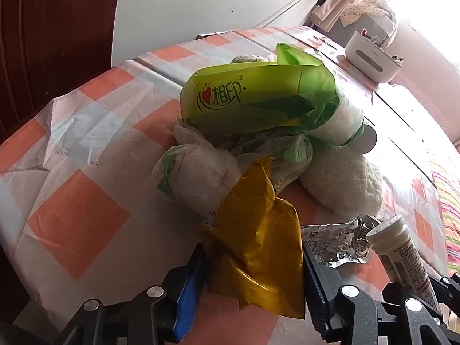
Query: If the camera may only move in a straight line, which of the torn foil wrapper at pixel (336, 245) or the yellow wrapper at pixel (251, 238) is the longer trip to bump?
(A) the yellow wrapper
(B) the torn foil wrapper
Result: (B) the torn foil wrapper
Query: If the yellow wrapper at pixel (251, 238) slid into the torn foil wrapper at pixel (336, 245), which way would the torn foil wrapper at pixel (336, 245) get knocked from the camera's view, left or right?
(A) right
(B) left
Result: (A) right
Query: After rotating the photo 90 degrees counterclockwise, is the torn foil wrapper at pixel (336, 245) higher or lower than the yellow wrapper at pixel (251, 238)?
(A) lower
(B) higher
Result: (B) higher
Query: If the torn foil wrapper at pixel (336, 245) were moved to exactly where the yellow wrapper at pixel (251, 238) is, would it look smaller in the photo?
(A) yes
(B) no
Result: (B) no
